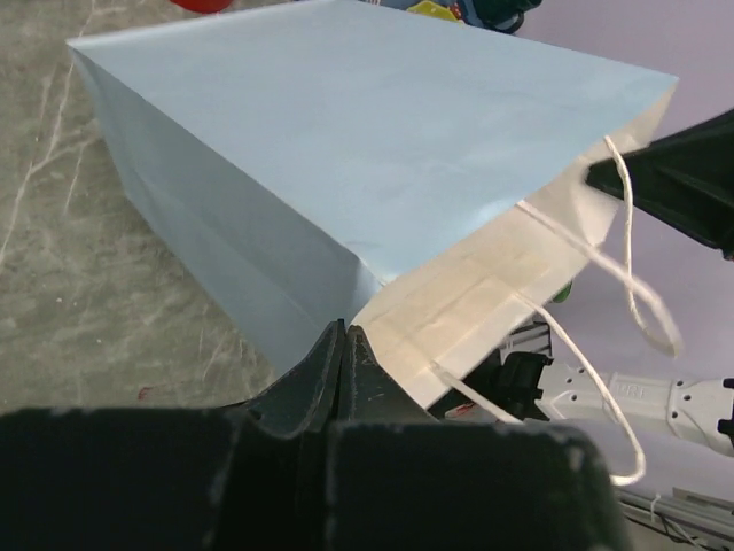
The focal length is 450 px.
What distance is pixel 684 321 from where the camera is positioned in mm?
708

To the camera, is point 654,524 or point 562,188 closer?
point 562,188

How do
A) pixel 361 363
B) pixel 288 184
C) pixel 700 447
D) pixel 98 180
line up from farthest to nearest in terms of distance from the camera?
pixel 700 447, pixel 98 180, pixel 288 184, pixel 361 363

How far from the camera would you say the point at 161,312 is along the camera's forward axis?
405 mm

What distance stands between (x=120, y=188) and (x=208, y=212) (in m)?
0.224

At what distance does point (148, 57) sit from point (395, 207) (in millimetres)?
192

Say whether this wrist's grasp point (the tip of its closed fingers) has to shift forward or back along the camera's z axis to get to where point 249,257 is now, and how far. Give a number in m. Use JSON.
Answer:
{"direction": "forward", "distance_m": 0.048}

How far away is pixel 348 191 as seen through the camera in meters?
0.162

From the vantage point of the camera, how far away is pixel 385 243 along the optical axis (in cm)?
14.3

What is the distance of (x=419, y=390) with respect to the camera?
0.735 feet

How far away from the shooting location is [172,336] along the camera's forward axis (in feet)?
1.351

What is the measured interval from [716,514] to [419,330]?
0.702m

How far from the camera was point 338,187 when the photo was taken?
16.4cm

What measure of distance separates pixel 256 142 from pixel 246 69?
78 mm

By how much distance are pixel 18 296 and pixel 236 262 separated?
240 mm

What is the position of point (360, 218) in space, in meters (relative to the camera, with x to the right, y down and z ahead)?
(-0.002, -0.020, 0.151)

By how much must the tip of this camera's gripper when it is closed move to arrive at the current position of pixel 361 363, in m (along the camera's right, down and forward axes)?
(0.005, 0.002, -0.045)

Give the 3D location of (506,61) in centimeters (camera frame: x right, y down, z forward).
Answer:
(8.1, -12.5, 25.6)

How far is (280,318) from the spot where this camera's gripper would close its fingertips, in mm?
55

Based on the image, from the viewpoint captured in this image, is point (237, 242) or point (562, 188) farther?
point (562, 188)

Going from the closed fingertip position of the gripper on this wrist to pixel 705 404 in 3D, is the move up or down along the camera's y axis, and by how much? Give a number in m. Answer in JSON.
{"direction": "down", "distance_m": 0.106}

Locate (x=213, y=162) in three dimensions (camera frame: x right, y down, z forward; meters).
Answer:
(-0.063, -0.048, 0.186)

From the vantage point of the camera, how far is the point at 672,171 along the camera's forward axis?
24.3 cm

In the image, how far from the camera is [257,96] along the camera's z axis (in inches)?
8.42

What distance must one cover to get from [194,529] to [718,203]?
295 millimetres

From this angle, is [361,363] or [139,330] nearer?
[361,363]

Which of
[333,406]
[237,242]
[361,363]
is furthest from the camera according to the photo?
[237,242]
